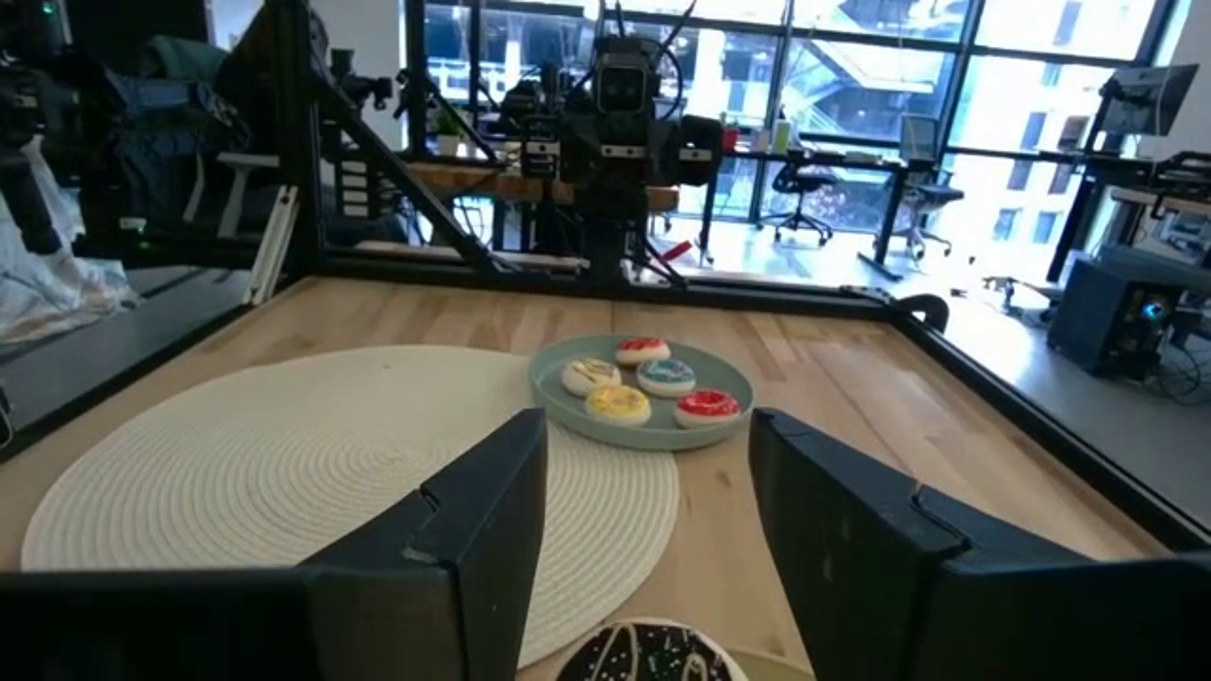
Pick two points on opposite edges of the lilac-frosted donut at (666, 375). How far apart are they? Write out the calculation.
Real size ~ 4.8 cm
Edges: (638, 378), (695, 378)
Size in pixels = 695 - 638 = 57 px
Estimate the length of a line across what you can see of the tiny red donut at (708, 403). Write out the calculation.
Real size ~ 4.6 cm
Edges: (678, 402), (737, 402)
Size in pixels = 737 - 678 = 59 px
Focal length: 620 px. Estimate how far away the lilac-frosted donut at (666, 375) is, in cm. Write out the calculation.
Depth = focal length * real size / size in pixels = 620 * 4.8 / 57 = 52.2 cm
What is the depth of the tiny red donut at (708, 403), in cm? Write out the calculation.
Depth = focal length * real size / size in pixels = 620 * 4.6 / 59 = 48.3 cm
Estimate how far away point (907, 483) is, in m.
0.076
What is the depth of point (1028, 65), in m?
3.958
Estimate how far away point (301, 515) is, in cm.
34.8
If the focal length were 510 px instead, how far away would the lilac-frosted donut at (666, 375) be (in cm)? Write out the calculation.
Depth = focal length * real size / size in pixels = 510 * 4.8 / 57 = 42.9 cm
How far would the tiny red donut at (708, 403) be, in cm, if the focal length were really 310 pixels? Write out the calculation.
Depth = focal length * real size / size in pixels = 310 * 4.6 / 59 = 24.2 cm
